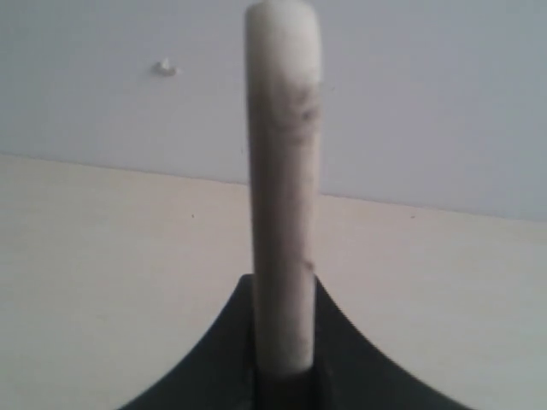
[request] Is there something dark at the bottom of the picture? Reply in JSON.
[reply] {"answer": "yes"}
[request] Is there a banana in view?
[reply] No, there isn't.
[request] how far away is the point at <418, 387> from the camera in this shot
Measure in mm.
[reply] 66
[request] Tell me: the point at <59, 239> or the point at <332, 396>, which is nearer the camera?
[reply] point at <332, 396>
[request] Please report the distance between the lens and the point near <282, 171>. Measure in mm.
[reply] 65
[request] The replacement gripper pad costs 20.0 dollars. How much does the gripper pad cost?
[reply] 20.0 dollars
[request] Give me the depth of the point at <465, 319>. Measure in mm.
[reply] 354
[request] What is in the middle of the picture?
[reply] It is a long, pale, upright rod-like object with a rounded top.
